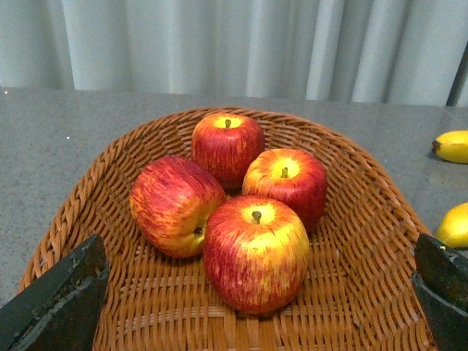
Query: Tell me how the hand must move, in its own frame, to be at the brown wicker basket at <360, 306>.
Result: right 8.7 centimetres, down 14.1 centimetres and forward 9.1 centimetres
